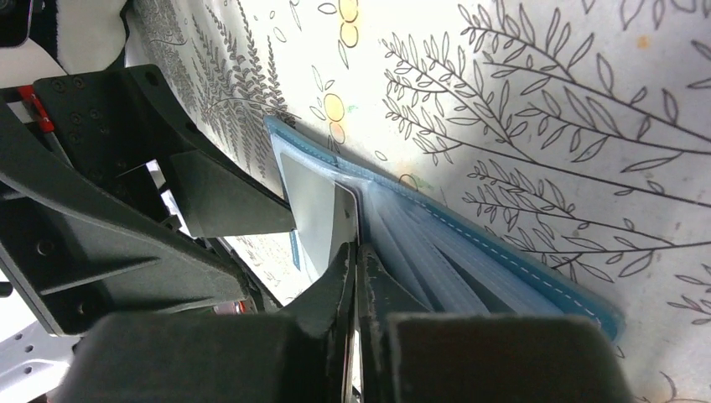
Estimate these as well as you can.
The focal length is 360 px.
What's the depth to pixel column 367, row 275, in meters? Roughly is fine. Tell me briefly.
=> From the viewpoint of this photo, pixel column 367, row 275 is 0.11 m away.
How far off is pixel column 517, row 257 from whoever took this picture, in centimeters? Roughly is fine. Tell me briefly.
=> Relative to the camera, pixel column 517, row 257 sits at a depth of 10 cm.
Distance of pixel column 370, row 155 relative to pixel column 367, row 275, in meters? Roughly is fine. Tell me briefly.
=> Taking depth into account, pixel column 367, row 275 and pixel column 370, row 155 are 0.05 m apart.
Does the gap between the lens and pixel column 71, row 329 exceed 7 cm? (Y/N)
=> Y
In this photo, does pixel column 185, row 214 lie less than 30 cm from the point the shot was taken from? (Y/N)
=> Y
